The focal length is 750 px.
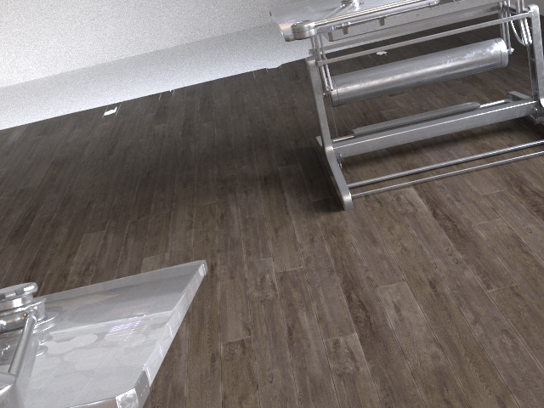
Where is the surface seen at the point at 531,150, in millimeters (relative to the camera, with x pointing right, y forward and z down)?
(1158, 3394, -238)

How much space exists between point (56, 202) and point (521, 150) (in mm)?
2433

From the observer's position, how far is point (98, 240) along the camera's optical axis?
138 inches

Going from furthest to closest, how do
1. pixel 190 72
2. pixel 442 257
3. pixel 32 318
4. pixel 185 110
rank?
pixel 190 72, pixel 185 110, pixel 442 257, pixel 32 318

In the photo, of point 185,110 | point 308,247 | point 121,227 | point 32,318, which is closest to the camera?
point 32,318

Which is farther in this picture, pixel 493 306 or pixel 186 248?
pixel 186 248

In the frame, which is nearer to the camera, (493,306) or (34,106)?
(493,306)

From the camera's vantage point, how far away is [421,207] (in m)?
3.10

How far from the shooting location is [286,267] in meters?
2.88

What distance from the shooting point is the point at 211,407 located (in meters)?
2.19

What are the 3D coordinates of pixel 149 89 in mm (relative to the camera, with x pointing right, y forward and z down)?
(-1032, 6270, -960)

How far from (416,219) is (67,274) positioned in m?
1.50

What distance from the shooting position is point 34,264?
3411 mm

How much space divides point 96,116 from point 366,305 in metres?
3.81

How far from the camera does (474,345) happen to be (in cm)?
220

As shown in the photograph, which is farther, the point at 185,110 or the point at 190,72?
the point at 190,72

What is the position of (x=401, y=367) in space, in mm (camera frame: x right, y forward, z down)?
(370, 2178, 467)

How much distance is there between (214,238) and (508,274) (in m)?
1.27

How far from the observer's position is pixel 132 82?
668 centimetres

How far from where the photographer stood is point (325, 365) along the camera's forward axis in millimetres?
2260

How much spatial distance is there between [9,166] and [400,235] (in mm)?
3119

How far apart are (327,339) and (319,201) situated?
1101mm

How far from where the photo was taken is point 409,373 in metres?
2.15
